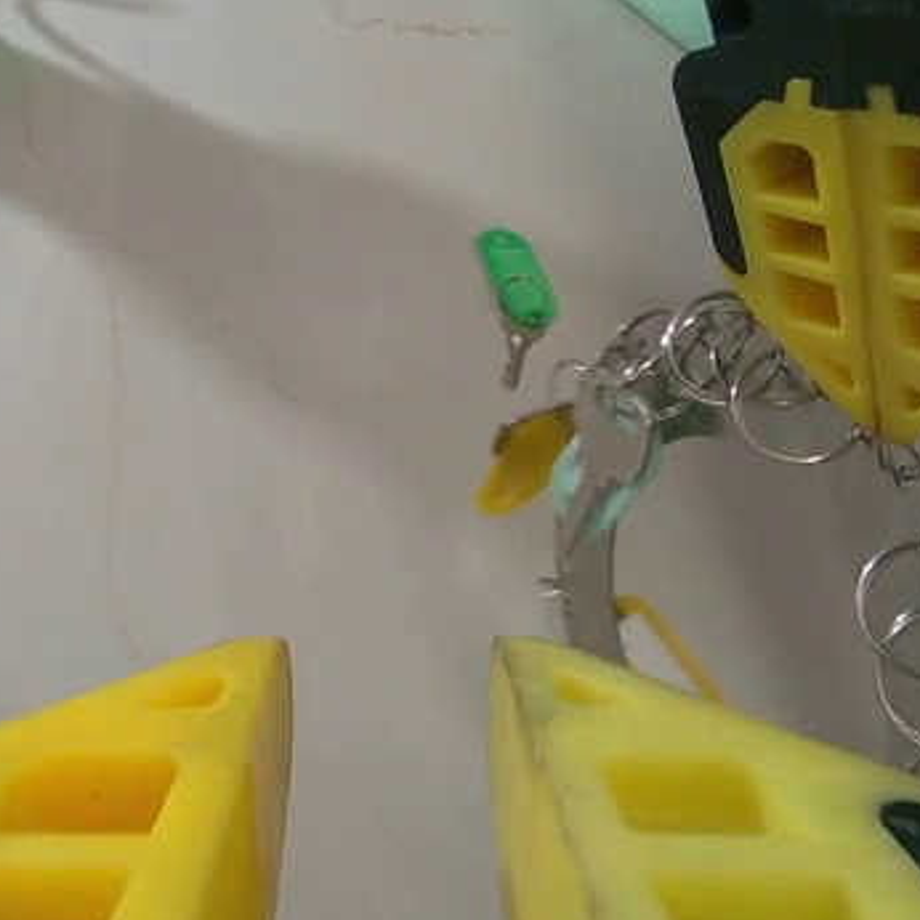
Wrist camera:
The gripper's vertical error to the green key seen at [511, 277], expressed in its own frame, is 3.5 inches down.
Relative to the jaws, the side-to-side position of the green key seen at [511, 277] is 1.8 inches to the right.
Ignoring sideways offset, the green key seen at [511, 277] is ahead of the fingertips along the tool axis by 11.2 inches.
